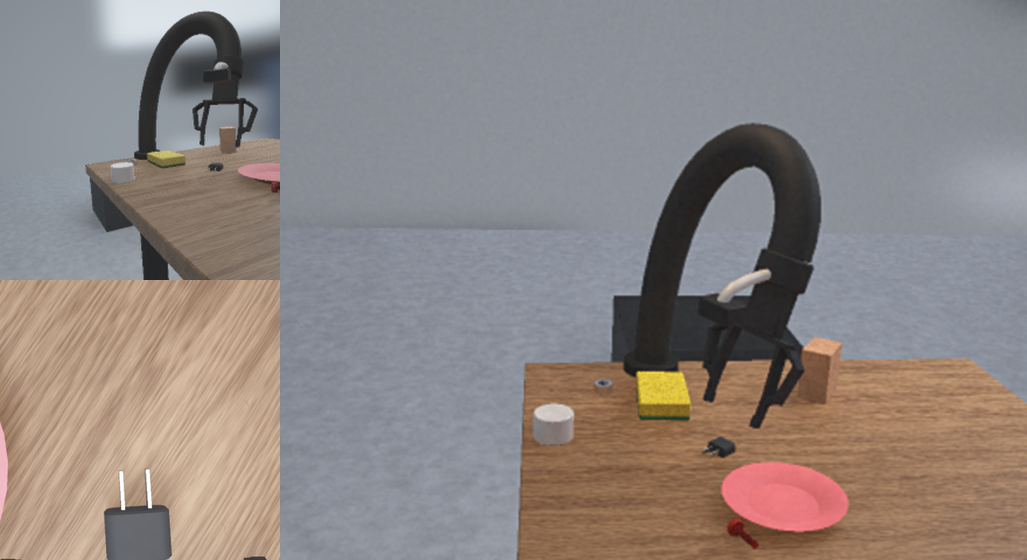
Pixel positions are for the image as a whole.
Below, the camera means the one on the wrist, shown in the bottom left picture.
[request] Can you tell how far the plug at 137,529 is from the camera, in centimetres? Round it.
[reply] roughly 19 cm
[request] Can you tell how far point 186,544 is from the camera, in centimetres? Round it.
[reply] roughly 20 cm
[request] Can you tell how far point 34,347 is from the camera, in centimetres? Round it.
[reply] roughly 20 cm
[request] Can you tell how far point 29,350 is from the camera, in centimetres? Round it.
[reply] roughly 20 cm
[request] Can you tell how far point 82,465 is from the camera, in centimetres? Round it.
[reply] roughly 20 cm
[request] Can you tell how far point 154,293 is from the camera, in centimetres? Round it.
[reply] roughly 21 cm
